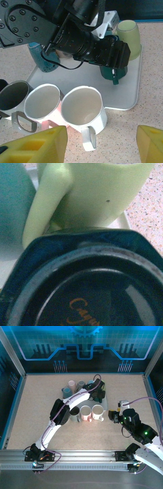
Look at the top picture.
Question: How far sideways must you move the gripper to be aligned with the dark green mug at (113, 74) in cm?
Answer: right 3.4 centimeters

Question: Fingers closer to the white tray at (132, 92) or the pale green mug at (129, 38)?
Answer: the white tray

Question: fingers to the grey mug at (14, 98) how far
Answer in cm.
Answer: 32.5 centimeters

Question: If the hand keeps moving straight where it points, how far until the fingertips are level with the dark green mug at (113, 74) in cm?
Answer: 25.3 centimeters

